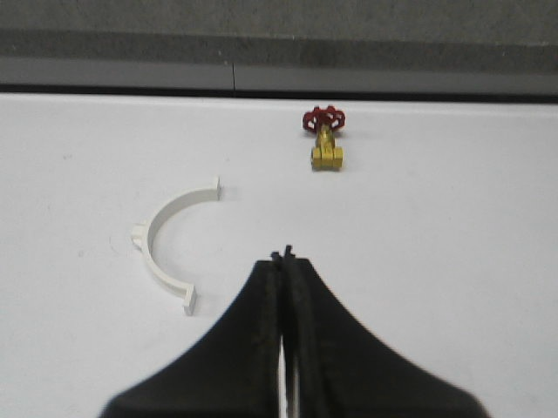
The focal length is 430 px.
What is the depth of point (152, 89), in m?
0.57
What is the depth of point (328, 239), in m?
0.43
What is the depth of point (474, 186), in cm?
48.3
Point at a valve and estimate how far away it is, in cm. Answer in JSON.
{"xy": [323, 122], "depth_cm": 50.7}
